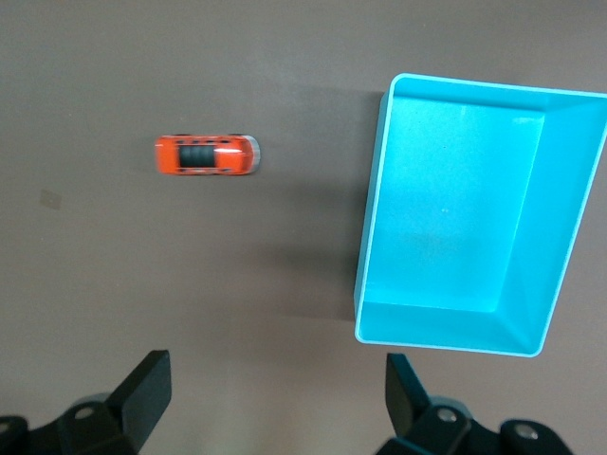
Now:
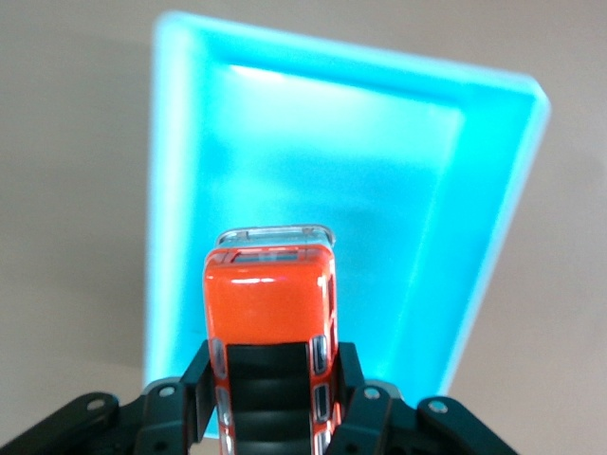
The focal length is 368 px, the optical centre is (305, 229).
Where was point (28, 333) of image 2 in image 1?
[236, 298]
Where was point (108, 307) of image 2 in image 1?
[295, 274]
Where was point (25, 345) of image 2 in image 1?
[233, 307]
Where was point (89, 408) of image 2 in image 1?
on the gripper
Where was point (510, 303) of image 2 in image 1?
[586, 249]
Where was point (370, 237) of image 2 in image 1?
[483, 207]
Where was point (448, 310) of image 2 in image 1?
[552, 246]
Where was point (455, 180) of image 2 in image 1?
[544, 162]
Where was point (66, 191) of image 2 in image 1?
[273, 191]
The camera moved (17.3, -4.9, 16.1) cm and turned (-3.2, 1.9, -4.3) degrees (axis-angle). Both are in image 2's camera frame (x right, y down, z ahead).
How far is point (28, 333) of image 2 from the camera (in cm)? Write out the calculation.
Same point in image 1: (236, 298)
Lens distortion: small
Corrected for the turn = (236, 298) rotated by (3.2, -1.9, 4.3) degrees = (220, 272)
Shift in x = 220 - 28 = 192 px
Pixels from centre = 220 - 305 = -85 px
Depth = (focal length * move right - pixels from centre * move ahead) / shift = (368 * 17.3 - (-85) * 16.1) / 192 = (6366.4 - (-1368.5)) / 192 = 7734.9 / 192 = 40.3 cm
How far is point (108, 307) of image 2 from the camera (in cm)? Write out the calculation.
Same point in image 1: (295, 274)
Lens distortion: small
Corrected for the turn = (295, 274) rotated by (3.2, -1.9, 4.3) degrees = (280, 252)
Shift in x = 280 - 108 = 172 px
Pixels from centre = 280 - 305 = -25 px
Depth = (focal length * move right - pixels from centre * move ahead) / shift = (368 * 17.3 - (-25) * 16.1) / 172 = (6366.4 - (-402.5)) / 172 = 6768.9 / 172 = 39.4 cm
